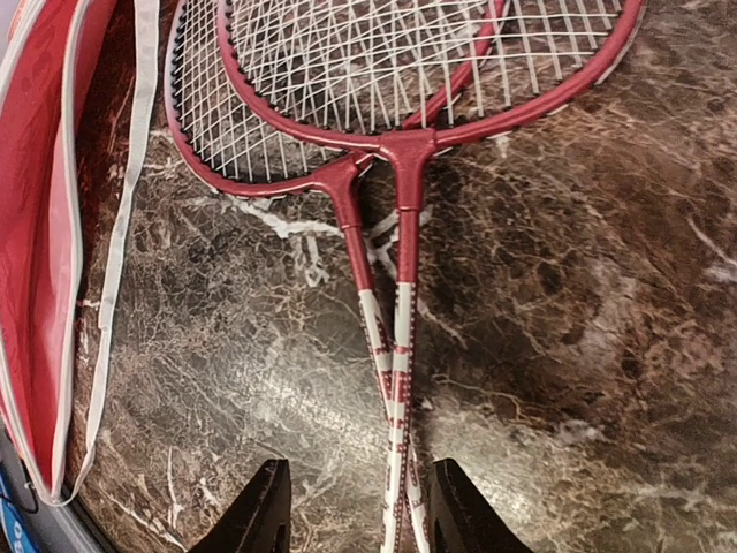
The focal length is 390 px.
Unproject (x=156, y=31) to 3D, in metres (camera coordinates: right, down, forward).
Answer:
(-0.129, -0.157, 0.196)

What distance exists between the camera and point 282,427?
16.7cm

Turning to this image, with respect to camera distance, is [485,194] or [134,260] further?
[134,260]

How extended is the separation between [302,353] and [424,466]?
0.068 meters

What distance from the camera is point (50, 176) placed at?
0.937 feet

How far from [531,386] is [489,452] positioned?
2.9 centimetres

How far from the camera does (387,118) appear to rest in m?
0.139

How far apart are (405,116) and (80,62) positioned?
0.295 meters

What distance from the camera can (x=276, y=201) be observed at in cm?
16.8

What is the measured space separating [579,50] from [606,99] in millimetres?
22

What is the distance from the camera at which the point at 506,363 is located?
125 millimetres

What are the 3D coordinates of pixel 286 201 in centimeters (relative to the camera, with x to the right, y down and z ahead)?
(-3.1, -3.3, 16.6)

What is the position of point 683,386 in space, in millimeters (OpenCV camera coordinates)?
(107, 36, 96)

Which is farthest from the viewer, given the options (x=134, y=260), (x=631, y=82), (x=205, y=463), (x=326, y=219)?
(x=134, y=260)

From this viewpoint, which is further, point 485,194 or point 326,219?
point 326,219

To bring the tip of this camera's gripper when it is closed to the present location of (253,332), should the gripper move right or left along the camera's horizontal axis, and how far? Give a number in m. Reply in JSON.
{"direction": "left", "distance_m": 0.048}

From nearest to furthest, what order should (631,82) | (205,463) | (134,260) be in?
1. (631,82)
2. (205,463)
3. (134,260)

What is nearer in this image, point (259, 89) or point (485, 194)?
point (485, 194)

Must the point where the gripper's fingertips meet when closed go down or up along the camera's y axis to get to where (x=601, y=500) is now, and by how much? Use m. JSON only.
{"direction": "down", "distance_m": 0.027}

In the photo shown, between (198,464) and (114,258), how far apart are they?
145mm

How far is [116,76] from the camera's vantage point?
0.812 feet

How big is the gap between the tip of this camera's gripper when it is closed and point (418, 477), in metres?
0.049

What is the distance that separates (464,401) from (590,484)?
2.24 inches

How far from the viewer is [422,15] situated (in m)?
0.136

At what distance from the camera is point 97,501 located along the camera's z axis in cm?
27.6

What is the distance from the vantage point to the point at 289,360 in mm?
165

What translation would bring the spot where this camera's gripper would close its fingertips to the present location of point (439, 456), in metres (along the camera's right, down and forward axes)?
(0.030, 0.015, 0.041)
